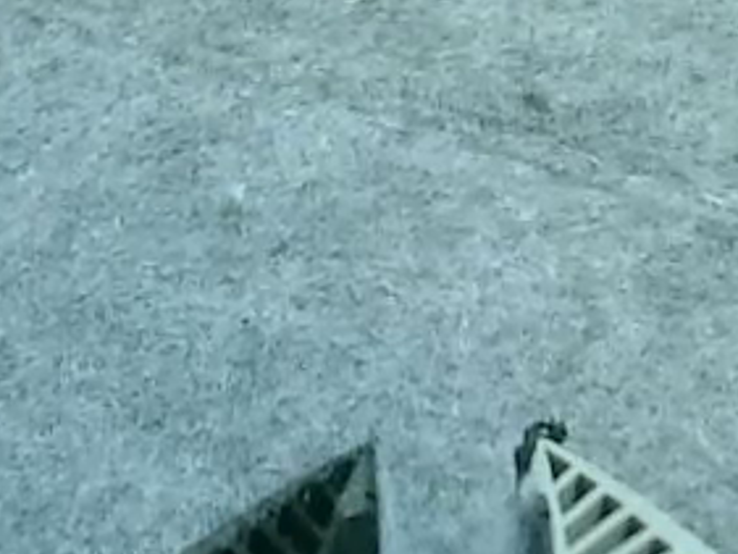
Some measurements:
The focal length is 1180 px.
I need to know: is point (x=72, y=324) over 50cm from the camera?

nope

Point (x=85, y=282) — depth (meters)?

0.234

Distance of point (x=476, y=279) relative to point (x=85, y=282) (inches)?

3.1

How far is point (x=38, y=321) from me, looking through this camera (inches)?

9.1

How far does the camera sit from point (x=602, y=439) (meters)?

0.190

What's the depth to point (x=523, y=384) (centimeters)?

19.9

